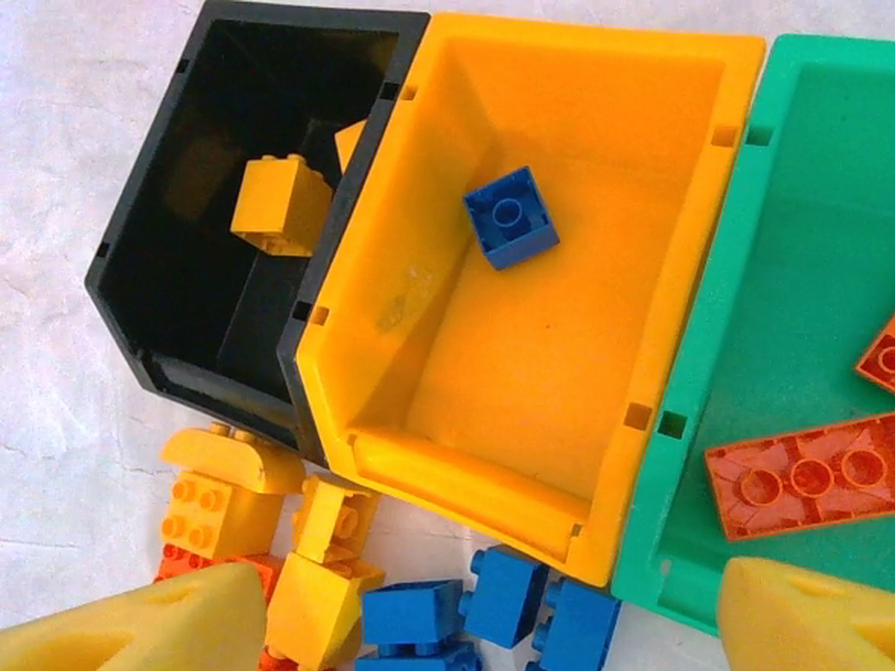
Input: From the camera's view, can you rule out the yellow lego at (280, 203) being to the right of the blue lego at (510, 216)?
a. yes
b. no
Output: a. yes
Input: Of the gripper's left or right sides in the wrist camera view, which one has the yellow lego at (280, 203)?
a. right
b. left
Output: b. left
